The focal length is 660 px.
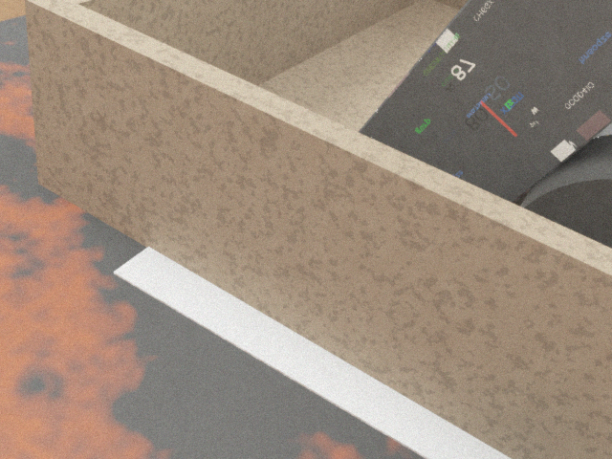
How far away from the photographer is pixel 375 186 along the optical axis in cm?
18.0

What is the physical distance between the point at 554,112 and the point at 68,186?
0.178m

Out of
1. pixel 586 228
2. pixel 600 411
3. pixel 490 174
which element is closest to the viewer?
pixel 600 411

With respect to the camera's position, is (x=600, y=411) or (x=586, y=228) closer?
(x=600, y=411)

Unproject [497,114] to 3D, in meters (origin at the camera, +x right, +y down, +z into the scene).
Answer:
(0.064, -0.039, 0.220)

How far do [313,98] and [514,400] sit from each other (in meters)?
0.216

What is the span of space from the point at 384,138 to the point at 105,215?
0.110 meters

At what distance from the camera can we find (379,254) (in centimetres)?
19.0

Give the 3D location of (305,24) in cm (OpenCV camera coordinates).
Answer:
(0.0, -11.8, 37.6)

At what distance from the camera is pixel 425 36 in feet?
1.540

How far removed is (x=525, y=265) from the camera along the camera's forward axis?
16.8 cm

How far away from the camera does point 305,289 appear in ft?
0.697

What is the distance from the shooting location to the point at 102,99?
22.0 cm

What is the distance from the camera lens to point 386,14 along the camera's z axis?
1.583 feet

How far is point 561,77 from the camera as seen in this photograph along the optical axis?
204mm

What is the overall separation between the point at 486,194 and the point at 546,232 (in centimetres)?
1.9

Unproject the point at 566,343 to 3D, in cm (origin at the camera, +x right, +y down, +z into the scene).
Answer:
(6.8, 3.0, 17.2)

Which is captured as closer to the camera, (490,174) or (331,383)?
(331,383)

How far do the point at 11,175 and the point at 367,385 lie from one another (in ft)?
0.538

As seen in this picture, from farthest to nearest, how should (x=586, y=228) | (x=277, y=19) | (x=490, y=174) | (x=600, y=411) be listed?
(x=277, y=19)
(x=490, y=174)
(x=586, y=228)
(x=600, y=411)

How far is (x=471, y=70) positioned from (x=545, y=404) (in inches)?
4.24

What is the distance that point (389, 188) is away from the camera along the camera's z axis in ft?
0.584

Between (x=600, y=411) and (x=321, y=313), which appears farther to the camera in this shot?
(x=321, y=313)
